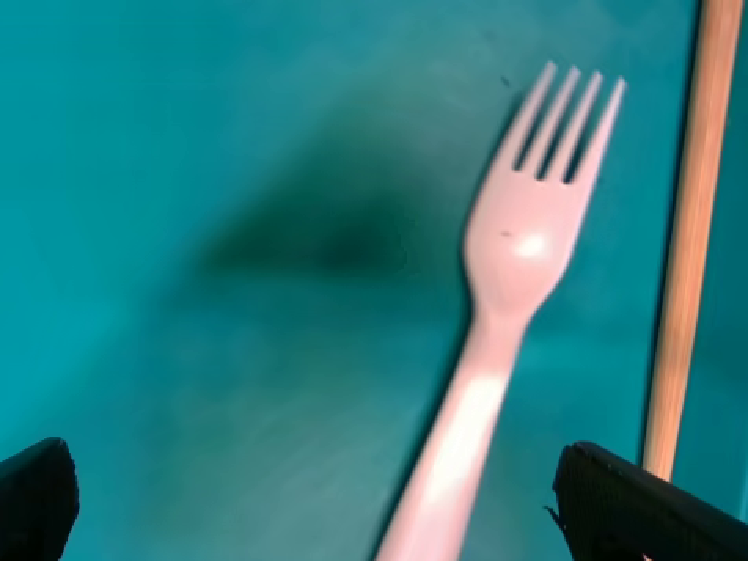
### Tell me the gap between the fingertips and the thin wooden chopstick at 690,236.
107 mm

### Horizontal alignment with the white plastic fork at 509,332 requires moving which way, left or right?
Right

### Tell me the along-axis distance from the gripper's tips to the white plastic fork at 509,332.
44 mm

